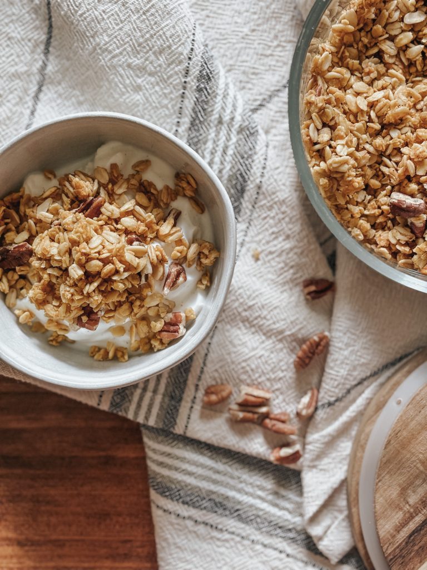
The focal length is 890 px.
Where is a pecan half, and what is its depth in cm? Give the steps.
Pixel: (248, 413)
Endpoints: (228, 412), (267, 414)
Apparent size = √((267 - 228)² + (414 - 412)²) = 39 px
True size ≈ 2.2 cm
Depth = focal length · true size / apparent size = 890 · 2.2 / 39 = 50.2 cm
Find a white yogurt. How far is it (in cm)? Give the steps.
Pixel: (184, 221)
Endpoints: (121, 142), (128, 346)
Apparent size = √((128 - 121)² + (346 - 142)²) = 204 px
True size ≈ 10.3 cm
Depth = focal length · true size / apparent size = 890 · 10.3 / 204 = 44.9 cm
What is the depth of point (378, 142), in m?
0.446
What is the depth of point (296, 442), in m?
0.508
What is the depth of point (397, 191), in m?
0.450
